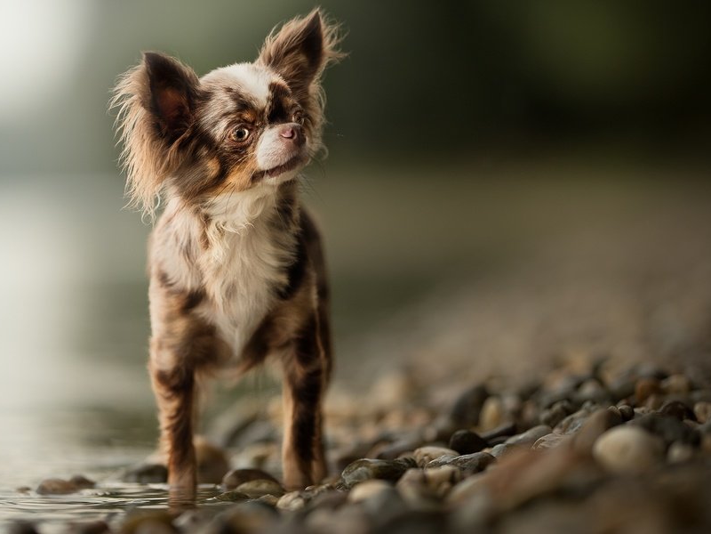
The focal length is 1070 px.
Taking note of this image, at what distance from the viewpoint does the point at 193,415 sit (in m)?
4.00

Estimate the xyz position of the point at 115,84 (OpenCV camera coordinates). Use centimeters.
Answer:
(-90, -68, 397)

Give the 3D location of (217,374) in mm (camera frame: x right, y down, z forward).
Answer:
(-521, 404, 4007)

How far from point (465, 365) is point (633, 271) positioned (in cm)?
371

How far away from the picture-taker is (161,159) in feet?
12.2

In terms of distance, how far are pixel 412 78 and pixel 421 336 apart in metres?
11.8

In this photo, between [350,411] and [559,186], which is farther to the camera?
[559,186]

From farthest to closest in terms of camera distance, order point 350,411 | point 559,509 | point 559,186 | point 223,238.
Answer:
1. point 559,186
2. point 350,411
3. point 223,238
4. point 559,509

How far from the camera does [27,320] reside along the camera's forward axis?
31.3ft

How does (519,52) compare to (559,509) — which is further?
(519,52)

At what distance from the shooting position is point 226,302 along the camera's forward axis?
3.76 m

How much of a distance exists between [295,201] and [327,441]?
61.6 inches

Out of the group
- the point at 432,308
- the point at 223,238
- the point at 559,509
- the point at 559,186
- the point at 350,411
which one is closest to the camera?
the point at 559,509

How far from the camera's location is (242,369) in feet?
13.1

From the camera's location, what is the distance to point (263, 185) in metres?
3.62

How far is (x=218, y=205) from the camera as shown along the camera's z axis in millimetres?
3714

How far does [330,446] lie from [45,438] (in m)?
1.42

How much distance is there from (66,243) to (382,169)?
21.3 ft

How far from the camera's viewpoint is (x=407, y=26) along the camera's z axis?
1977cm

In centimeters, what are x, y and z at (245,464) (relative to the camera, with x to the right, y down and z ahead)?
(-48, 86, 466)

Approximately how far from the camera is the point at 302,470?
13.1 feet

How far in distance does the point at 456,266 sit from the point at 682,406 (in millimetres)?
9408

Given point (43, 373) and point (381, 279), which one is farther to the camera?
point (381, 279)
